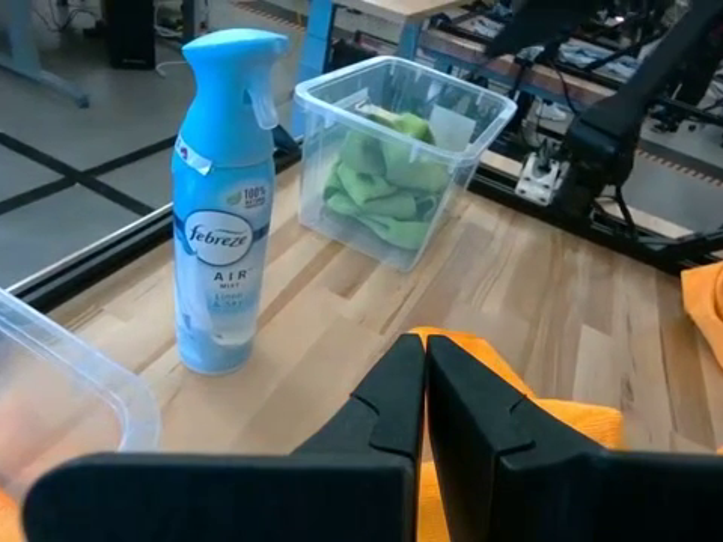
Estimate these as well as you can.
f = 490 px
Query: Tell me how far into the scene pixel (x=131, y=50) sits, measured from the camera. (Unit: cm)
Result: Roughly 311.2 centimetres from the viewpoint.
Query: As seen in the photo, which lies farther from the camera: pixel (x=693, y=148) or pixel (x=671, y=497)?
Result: Pixel (x=693, y=148) is the more distant one.
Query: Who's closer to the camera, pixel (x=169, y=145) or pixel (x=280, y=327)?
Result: Pixel (x=280, y=327), I think.
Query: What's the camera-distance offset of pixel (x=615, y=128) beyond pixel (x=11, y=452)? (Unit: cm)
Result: It's 29.2 centimetres farther away.
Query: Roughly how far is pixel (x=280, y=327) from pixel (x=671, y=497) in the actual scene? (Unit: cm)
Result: Somewhere around 40.5 centimetres.
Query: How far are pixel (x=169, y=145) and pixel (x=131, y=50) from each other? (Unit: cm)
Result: That's roughly 110.0 centimetres.
